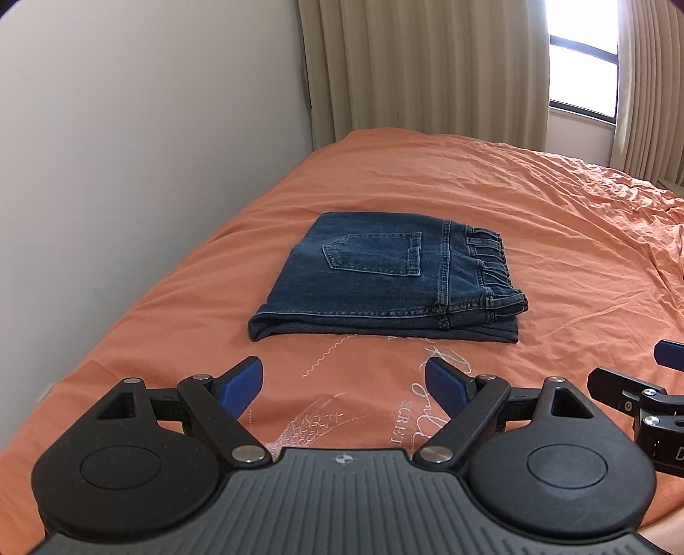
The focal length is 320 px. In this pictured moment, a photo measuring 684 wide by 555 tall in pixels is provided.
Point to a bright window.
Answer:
[582,81]

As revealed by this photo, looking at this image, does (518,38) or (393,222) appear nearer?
(393,222)

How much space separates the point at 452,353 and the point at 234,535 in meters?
0.41

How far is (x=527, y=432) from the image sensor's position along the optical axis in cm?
6.2

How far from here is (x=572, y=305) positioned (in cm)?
43.8

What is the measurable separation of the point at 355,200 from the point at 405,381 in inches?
17.16

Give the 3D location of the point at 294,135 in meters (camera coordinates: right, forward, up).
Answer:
(-0.294, 1.787, 0.920)

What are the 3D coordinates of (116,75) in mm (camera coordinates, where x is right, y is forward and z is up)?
(-706, 641, 659)

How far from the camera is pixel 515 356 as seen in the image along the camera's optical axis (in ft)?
1.28

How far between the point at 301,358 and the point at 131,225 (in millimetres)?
850

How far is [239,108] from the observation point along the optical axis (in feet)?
4.17

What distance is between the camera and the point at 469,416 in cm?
7.6

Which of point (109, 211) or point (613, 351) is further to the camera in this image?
point (109, 211)

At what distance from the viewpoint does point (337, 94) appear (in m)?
1.73

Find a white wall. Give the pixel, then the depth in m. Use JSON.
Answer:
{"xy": [128, 150], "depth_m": 0.796}

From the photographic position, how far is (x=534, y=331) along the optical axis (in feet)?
1.37

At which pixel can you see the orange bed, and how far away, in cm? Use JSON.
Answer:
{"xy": [556, 239], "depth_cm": 56.7}

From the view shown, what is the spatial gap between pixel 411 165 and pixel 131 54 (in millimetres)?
999

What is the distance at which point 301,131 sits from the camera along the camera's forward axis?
1847 millimetres

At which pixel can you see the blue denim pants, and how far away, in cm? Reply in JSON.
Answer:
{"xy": [385, 282], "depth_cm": 45.9}

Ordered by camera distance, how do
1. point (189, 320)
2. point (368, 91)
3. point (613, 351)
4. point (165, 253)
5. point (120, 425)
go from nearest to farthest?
point (120, 425), point (613, 351), point (189, 320), point (165, 253), point (368, 91)
